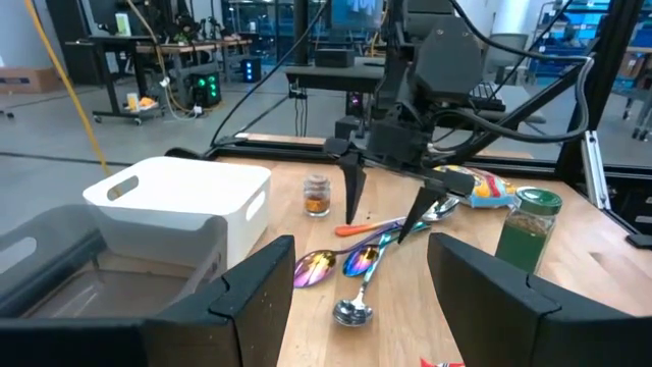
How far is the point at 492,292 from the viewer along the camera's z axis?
0.07 metres

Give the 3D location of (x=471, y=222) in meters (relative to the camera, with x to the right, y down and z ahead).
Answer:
(0.216, 0.054, 0.498)

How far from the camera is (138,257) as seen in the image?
385 mm

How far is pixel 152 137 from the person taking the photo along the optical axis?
137.24 inches

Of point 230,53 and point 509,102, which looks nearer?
point 509,102

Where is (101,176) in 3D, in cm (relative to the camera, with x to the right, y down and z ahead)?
(-180.2, -7.9, 259.3)

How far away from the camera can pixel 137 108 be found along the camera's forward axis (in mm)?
3941

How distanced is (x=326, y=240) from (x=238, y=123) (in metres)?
3.67

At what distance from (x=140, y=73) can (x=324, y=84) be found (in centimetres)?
378.1

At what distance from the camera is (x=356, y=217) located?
506 mm

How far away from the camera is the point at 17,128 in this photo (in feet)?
11.88

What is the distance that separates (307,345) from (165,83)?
4.65m

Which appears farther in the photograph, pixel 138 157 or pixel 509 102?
pixel 138 157

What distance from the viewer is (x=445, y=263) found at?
92mm

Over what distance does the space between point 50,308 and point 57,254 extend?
0.05m

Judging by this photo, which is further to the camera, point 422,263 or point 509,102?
point 509,102

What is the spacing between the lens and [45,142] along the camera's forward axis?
3.27 metres

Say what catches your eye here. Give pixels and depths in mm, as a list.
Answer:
- small orange-filled jar (318, 194): 492 mm
